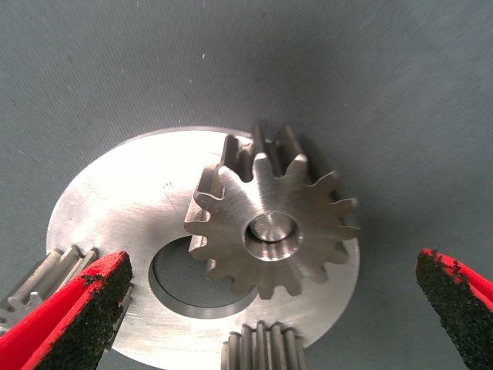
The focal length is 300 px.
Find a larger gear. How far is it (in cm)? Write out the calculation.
Position in the image: (267, 231)
Endpoints: (212, 166), (326, 280)
Span in pixels = sqrt((326 - 212)^2 + (280 - 166)^2) = 161 px
Actual span ≈ 5.2 cm
Depth = focal length * actual span / span in pixels = 300 * 5.2 / 161 = 9.7 cm
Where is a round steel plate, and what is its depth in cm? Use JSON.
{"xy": [127, 202], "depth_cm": 11.1}
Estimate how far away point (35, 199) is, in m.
0.12
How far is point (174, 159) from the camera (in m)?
0.10
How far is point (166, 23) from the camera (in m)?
0.09
